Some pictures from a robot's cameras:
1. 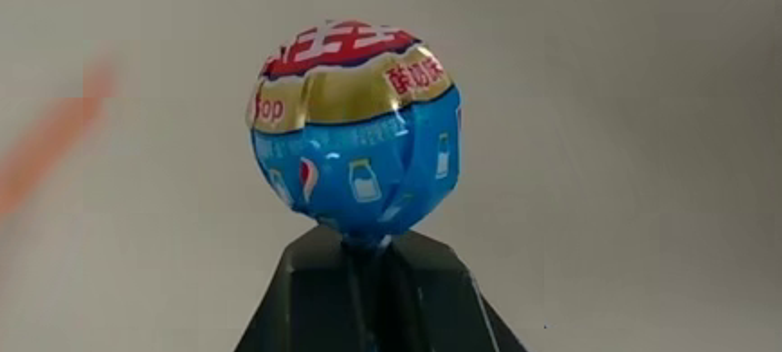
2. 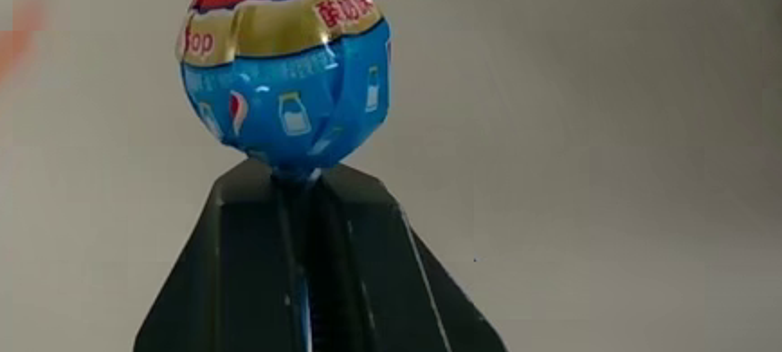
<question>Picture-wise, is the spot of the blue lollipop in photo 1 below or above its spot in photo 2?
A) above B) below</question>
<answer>B) below</answer>
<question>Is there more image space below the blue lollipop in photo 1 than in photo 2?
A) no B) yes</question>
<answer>A) no</answer>
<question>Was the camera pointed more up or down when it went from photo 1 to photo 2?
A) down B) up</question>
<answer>A) down</answer>
